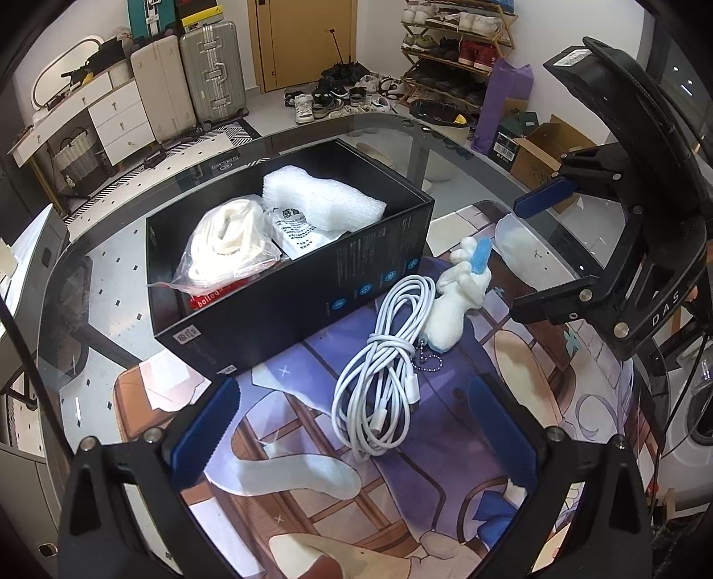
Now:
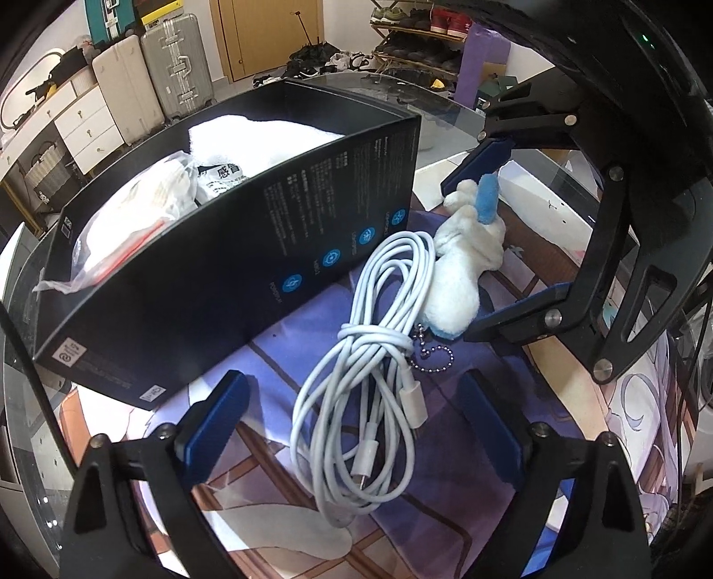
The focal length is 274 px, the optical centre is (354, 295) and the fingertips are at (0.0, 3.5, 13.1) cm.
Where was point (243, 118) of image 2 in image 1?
[303, 172]
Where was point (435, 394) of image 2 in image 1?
[426, 387]
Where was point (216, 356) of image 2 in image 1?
[277, 349]
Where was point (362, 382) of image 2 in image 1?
[380, 372]
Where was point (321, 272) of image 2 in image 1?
[357, 298]
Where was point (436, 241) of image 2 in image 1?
[439, 283]
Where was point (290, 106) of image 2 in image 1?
[337, 163]
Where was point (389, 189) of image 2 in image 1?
[408, 246]
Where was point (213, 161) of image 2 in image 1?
[281, 204]
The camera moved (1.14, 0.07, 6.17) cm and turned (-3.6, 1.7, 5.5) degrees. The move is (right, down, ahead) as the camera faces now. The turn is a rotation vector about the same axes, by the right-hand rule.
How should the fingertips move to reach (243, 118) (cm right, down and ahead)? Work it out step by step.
Same point in image 1: (303, 172)
Lens distortion: too large to triangulate
Depth by eye ≈ 11.5 cm
Right of the camera ≈ -6.0 cm
Down from the camera ≈ -9.5 cm
From the fingertips = (right, down, depth) - fingertips = (-6.0, -9.5, 11.5) - (0.0, 3.5, 13.1) = (-6.0, -13.0, -1.6) cm
Between the fingers? no
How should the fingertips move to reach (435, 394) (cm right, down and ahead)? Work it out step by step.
Same point in image 1: (426, 387)
Lens distortion: small
Without the rotation = (426, 387) rotated by (3.6, -1.7, -5.5) degrees = (424, 361)
Disparity in y = 361 - 394 = -33 px
Pixels from centre = 361 - 295 = 66 px
Depth = (focal length · move down - pixels from centre · move ahead) / disparity = (274 · 0.07 - 66 · 6.17) / (-33) = (19.18 - 407.22) / (-33) = -388.04 / (-33) = 11.8 cm
Right of the camera ≈ 3.8 cm
Down from the camera ≈ 4.6 cm
From the fingertips = (right, down, depth) - fingertips = (3.8, 4.6, 11.8) - (0.0, 3.5, 13.1) = (3.8, 1.1, -1.3) cm
Between the fingers? maybe
